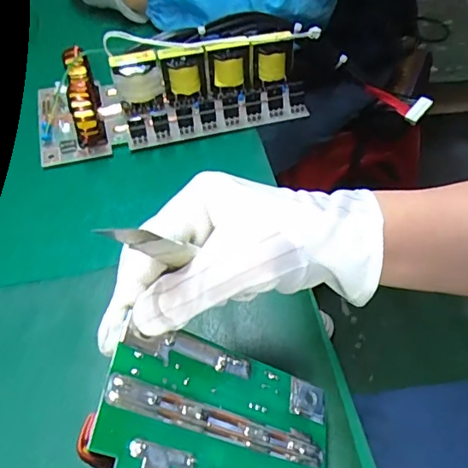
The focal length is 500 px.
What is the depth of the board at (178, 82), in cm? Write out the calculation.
Edge pixels: (37, 93), (317, 39)
Real size: about 28.4 cm
Size in the image = sqrt((317 - 37)^2 + (93 - 39)^2) = 285 px
Depth = focal length * real size / size in the image = 500 * 28.4 / 285 = 49.8 cm
